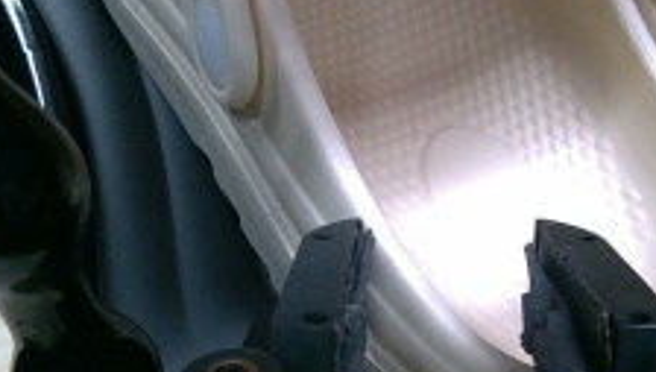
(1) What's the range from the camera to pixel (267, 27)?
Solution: 9.8cm
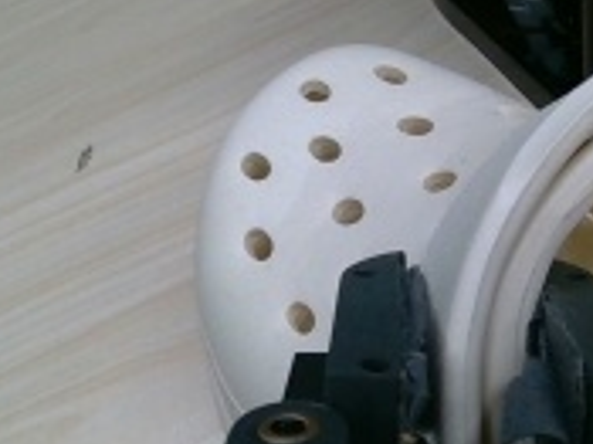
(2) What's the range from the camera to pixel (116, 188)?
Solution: 29.7cm
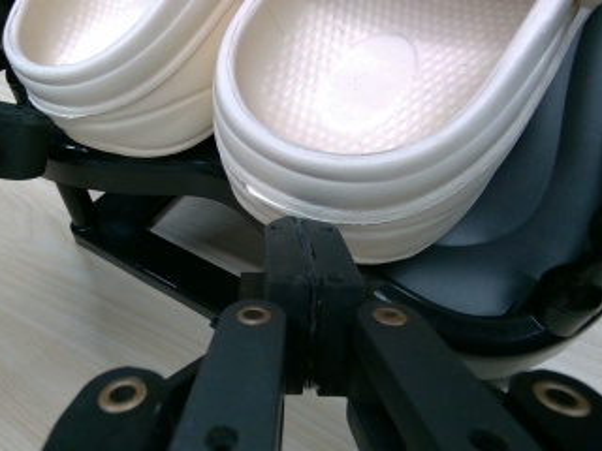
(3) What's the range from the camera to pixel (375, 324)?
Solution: 7.1cm
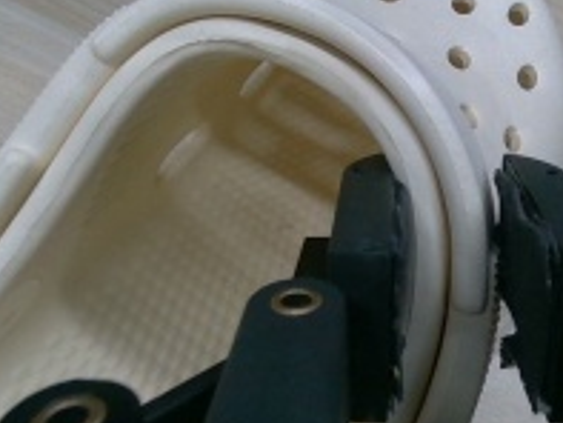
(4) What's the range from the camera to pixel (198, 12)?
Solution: 10.2cm
